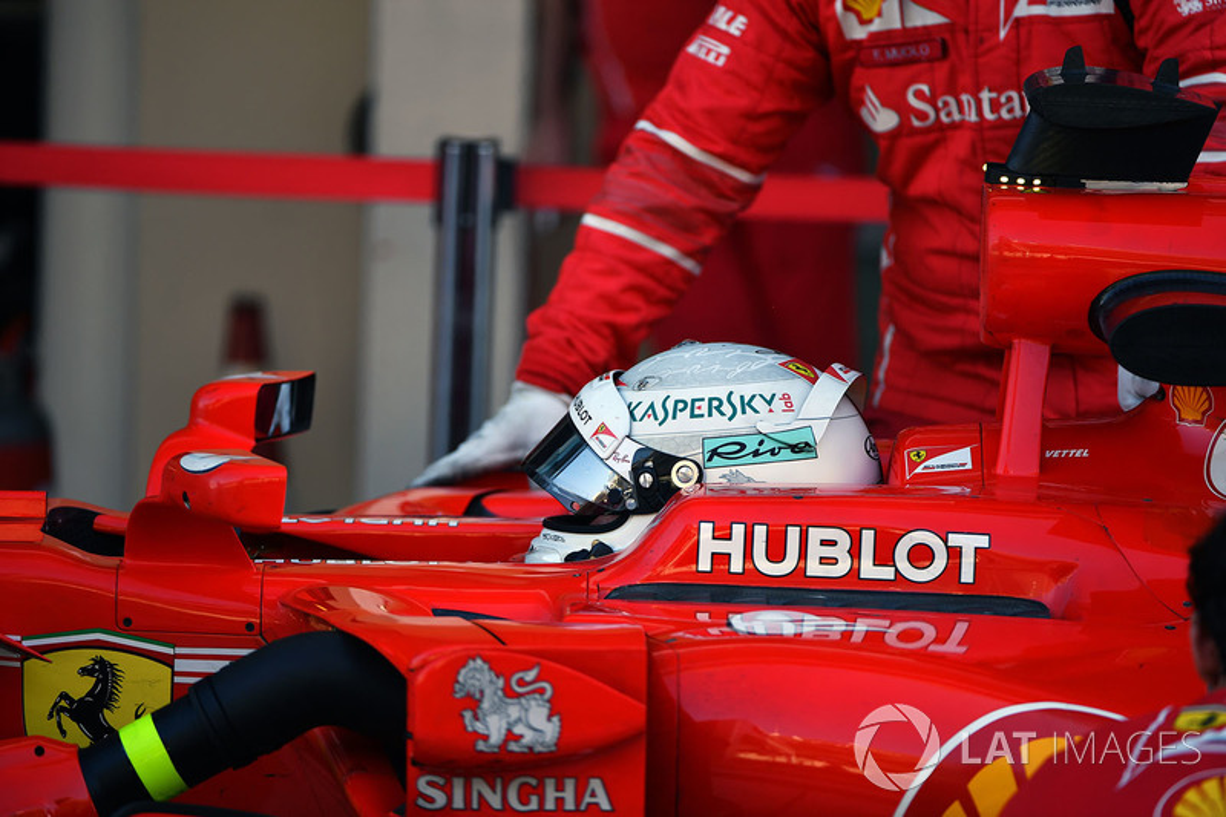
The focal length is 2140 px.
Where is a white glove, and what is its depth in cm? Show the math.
Pixel: (500, 436)
Edge pixels: (409, 486), (564, 394)
Apparent span = sqrt((564 - 409)^2 + (486 - 394)^2) = 180 px
Actual span: about 19.7 cm
Depth = focal length * actual span / apparent span = 2140 * 19.7 / 180 = 234.2 cm
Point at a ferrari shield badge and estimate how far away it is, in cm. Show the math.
Pixel: (92, 684)
Edge pixels: (22, 699), (170, 667)
Apparent span = sqrt((170 - 22)^2 + (699 - 667)^2) = 151 px
Actual span: about 12.3 cm
Depth = focal length * actual span / apparent span = 2140 * 12.3 / 151 = 174.3 cm
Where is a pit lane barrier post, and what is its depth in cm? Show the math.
Pixel: (463, 284)
Edge pixels: (451, 449), (475, 140)
Apparent span = sqrt((475 - 451)^2 + (449 - 140)^2) = 310 px
Actual span: about 45.9 cm
Depth = focal length * actual span / apparent span = 2140 * 45.9 / 310 = 316.9 cm
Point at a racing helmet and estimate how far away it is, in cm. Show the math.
Pixel: (693, 440)
Edge pixels: (534, 480), (862, 394)
Apparent span = sqrt((862 - 534)^2 + (480 - 394)^2) = 339 px
Actual span: about 30.1 cm
Depth = focal length * actual span / apparent span = 2140 * 30.1 / 339 = 190.0 cm
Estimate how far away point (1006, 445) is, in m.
1.847
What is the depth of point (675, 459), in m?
1.881
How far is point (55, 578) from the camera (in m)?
1.741
